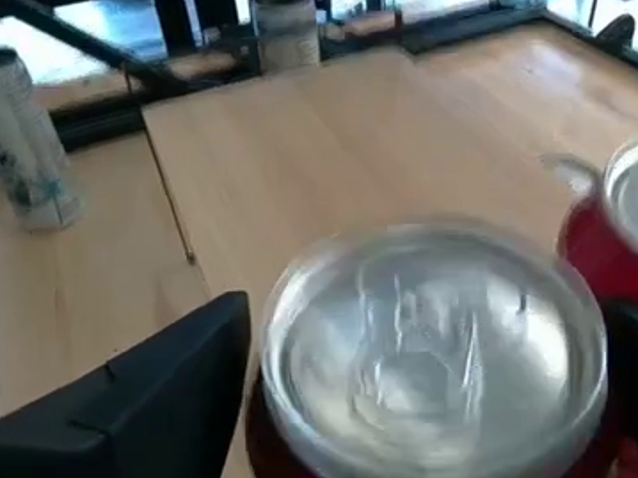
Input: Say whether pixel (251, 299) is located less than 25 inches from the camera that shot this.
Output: Yes.
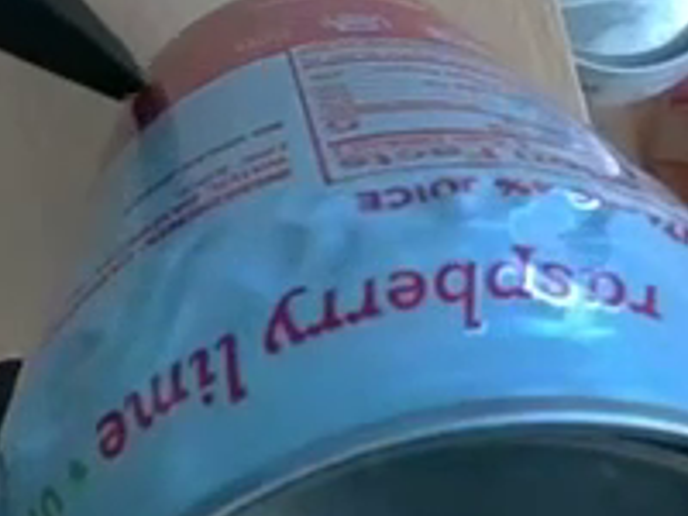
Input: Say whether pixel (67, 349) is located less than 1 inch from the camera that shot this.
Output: No.
